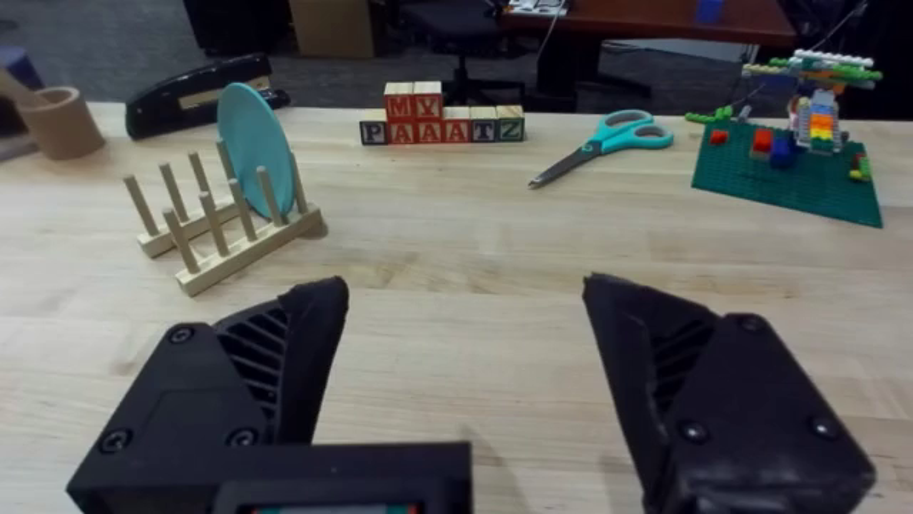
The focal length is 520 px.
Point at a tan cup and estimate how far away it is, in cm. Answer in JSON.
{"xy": [67, 137], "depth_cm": 55.2}
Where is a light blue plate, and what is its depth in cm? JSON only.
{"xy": [251, 134], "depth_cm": 43.1}
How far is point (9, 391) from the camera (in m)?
0.338
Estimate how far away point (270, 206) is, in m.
0.426
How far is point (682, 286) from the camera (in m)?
0.406
